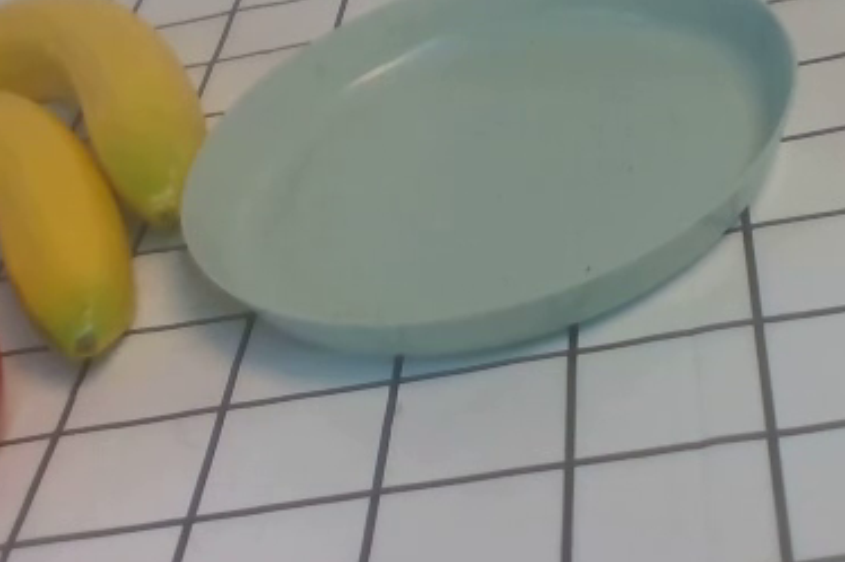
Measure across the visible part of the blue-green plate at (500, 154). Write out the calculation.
Real size: about 18.9 cm
Edges: (195, 259), (791, 60)
Size in the image = sqrt((791 - 195)^2 + (259 - 60)^2) = 628 px
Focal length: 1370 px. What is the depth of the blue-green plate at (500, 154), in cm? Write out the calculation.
Depth = focal length * real size / size in the image = 1370 * 18.9 / 628 = 41.2 cm
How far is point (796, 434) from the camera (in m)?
0.33
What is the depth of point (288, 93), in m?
0.47
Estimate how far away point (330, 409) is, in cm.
37.0
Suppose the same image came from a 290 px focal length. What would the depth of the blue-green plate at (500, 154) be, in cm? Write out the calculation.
Depth = focal length * real size / size in the image = 290 * 18.9 / 628 = 8.7 cm
